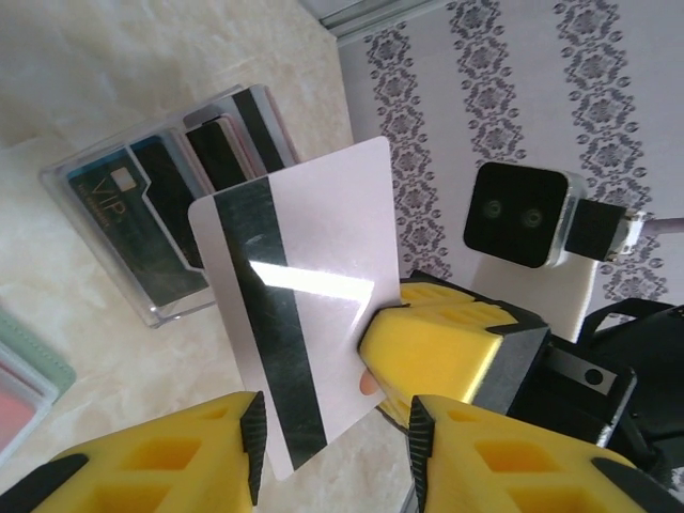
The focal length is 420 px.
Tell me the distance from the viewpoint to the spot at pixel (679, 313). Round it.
roughly 0.20 m
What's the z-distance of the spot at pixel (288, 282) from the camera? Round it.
roughly 0.10 m
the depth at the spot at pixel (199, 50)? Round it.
roughly 0.34 m
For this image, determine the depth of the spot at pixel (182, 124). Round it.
roughly 0.24 m
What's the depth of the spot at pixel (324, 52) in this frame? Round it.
roughly 0.60 m
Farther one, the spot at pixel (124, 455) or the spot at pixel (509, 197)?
the spot at pixel (509, 197)
